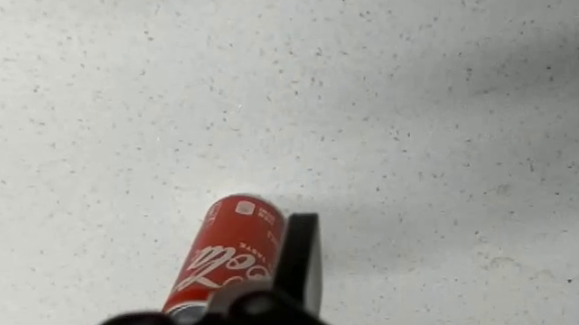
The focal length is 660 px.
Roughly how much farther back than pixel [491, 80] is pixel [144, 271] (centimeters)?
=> 12.6
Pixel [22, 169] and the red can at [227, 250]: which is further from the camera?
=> pixel [22, 169]
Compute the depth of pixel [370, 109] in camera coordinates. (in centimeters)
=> 40.0
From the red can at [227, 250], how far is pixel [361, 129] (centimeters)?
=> 11.0
